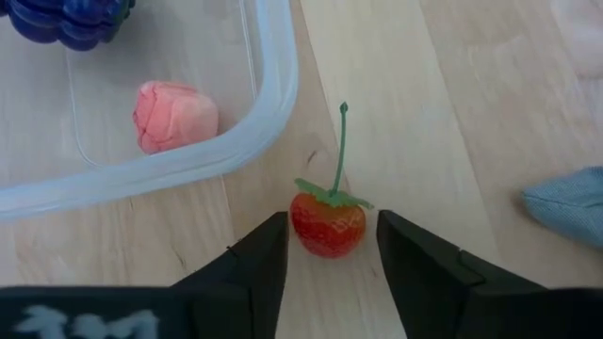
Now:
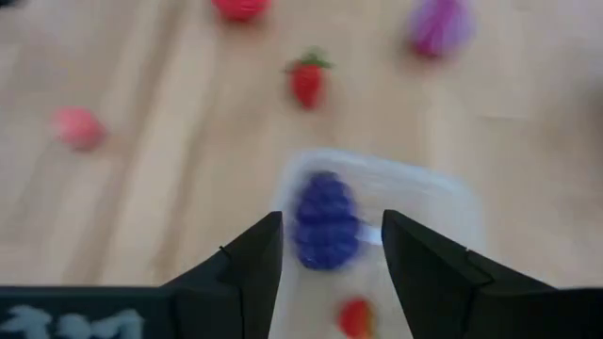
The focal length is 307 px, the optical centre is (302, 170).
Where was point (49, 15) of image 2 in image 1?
out of view
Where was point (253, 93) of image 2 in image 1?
out of view
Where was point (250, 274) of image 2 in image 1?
on the gripper
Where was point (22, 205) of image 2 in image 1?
out of view
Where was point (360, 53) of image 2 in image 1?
out of view
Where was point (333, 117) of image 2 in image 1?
out of view
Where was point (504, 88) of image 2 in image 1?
out of view
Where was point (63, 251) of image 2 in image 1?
out of view
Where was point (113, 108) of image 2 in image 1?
out of view
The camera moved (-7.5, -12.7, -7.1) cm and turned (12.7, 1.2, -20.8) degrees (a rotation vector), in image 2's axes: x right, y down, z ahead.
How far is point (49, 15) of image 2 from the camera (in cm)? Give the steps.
Same point in image 1: out of view, so can't triangulate
Depth ≈ 29.6 cm
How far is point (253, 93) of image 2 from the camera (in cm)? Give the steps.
Same point in image 1: out of view, so can't triangulate
Depth ≈ 26.8 cm
